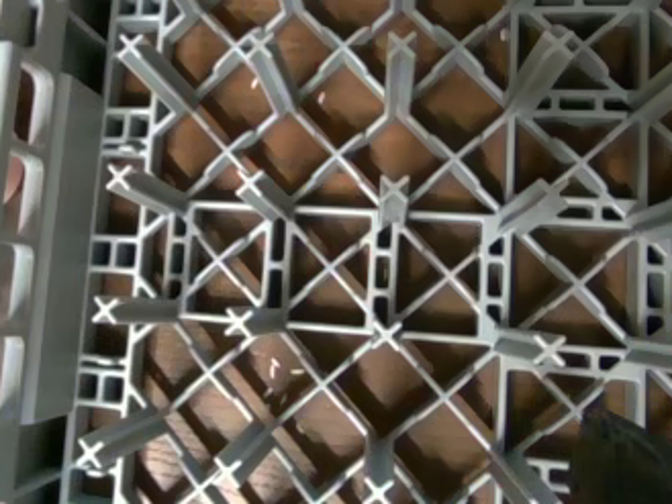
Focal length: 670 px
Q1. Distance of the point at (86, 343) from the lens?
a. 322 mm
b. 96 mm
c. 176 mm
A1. a.

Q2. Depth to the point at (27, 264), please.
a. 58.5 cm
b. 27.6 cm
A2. b.

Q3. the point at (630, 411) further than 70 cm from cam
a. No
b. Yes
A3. a.

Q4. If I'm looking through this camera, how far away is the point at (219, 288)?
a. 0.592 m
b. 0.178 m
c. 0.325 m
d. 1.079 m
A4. c.

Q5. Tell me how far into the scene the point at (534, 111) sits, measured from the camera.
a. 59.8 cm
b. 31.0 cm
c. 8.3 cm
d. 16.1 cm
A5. b.

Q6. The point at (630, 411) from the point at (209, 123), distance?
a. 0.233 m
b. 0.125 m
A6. a.

